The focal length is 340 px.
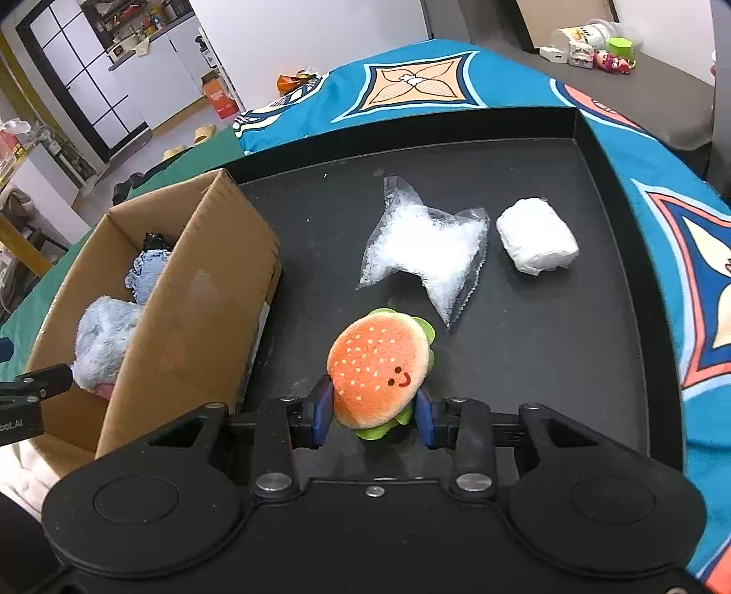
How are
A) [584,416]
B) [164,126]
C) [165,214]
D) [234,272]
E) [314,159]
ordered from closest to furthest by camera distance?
[584,416]
[234,272]
[165,214]
[314,159]
[164,126]

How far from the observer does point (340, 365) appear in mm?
130

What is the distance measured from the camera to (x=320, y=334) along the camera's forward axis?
0.21m

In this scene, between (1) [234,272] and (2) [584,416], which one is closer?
(2) [584,416]

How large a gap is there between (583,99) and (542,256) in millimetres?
254

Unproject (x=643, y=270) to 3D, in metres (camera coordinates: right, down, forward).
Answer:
(0.153, -0.018, 0.150)

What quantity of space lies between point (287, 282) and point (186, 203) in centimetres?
9.6

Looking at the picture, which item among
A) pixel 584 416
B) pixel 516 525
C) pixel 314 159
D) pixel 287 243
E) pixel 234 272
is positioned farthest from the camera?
pixel 314 159

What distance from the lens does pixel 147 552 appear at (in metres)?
0.03

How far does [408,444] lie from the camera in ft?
0.54

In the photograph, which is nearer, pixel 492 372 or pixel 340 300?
pixel 492 372

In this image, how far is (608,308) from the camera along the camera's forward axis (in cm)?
16.7

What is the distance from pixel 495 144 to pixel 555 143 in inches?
2.16

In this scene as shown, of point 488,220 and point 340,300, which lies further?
point 340,300

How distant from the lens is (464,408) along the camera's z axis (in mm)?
90

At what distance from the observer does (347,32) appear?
42.56 inches

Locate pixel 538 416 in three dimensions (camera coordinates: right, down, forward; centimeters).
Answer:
(4.3, 3.0, 7.9)

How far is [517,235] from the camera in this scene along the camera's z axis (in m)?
0.18

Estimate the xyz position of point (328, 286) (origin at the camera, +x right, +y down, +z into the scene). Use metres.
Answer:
(-0.032, -0.010, 0.232)

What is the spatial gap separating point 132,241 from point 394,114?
11.86 inches

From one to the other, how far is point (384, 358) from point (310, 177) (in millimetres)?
242

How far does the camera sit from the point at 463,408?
0.300ft

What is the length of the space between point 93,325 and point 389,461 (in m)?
0.21
